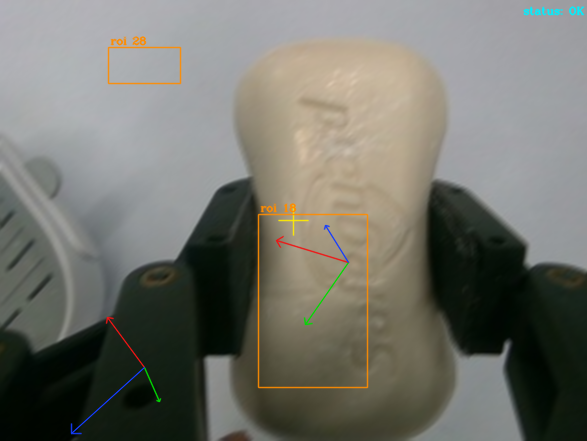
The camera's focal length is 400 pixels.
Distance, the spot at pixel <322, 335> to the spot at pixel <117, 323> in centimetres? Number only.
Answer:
4.2
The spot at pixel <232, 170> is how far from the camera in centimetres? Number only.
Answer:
21.2
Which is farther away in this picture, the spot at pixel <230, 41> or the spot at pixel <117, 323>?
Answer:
spot at pixel <230, 41>
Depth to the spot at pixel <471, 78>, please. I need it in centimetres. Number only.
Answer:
21.2
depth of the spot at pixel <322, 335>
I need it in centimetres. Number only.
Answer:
8.8
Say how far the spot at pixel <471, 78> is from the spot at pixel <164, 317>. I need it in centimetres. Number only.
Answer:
21.1
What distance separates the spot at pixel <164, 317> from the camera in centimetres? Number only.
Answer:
6.5
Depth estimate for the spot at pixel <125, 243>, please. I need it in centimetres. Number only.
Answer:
20.8
